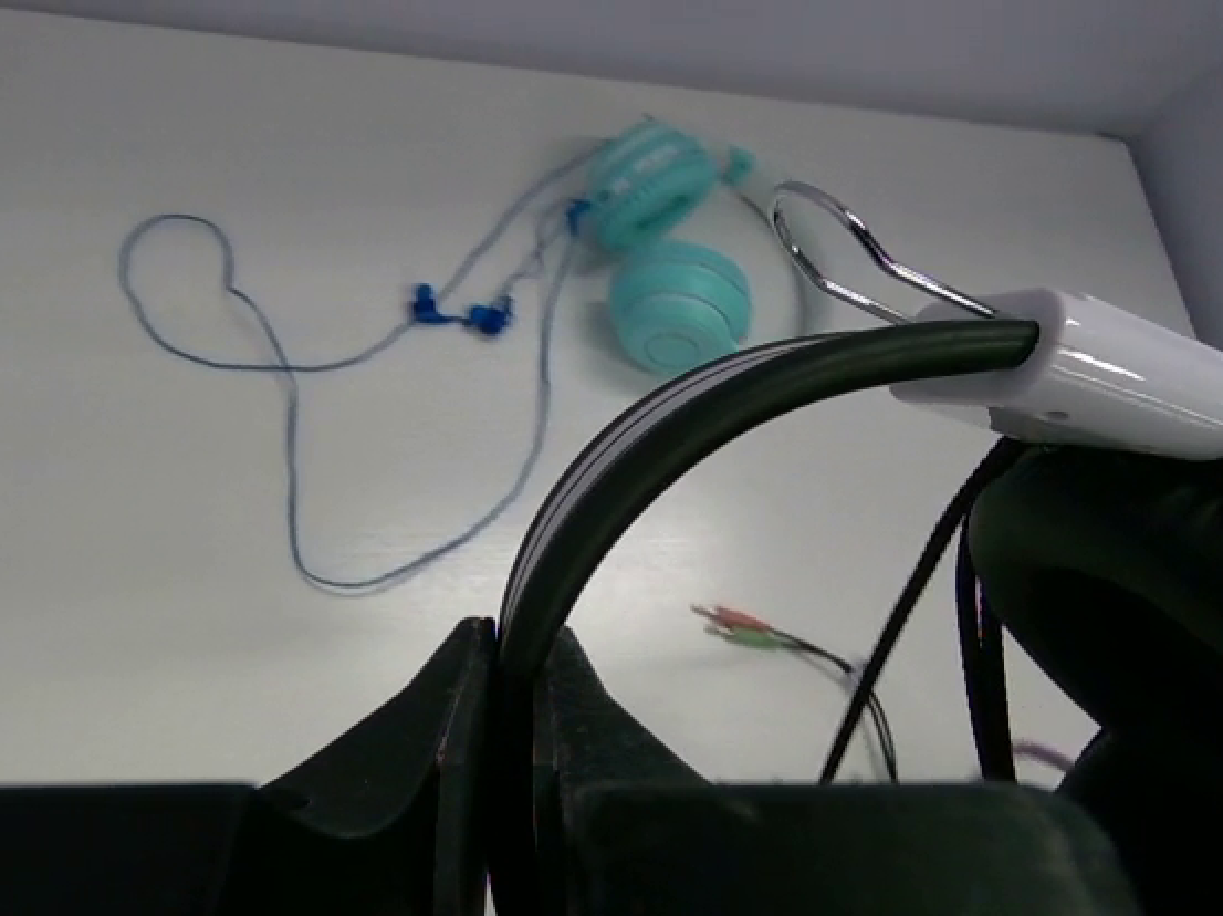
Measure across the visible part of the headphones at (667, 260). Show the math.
True size: about 14.4 cm
Opposite edges: (645, 368), (692, 139)
Apparent size = sqrt((692 - 645)^2 + (368 - 139)^2) = 234 px
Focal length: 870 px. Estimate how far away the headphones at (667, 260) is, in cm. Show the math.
Distance = focal length * true size / apparent size = 870 * 14.4 / 234 = 53.5 cm
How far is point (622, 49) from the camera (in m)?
0.605
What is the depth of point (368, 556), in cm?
47.4
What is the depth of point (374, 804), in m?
0.073
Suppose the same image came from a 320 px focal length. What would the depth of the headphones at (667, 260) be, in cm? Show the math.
Distance = focal length * true size / apparent size = 320 * 14.4 / 234 = 19.7 cm
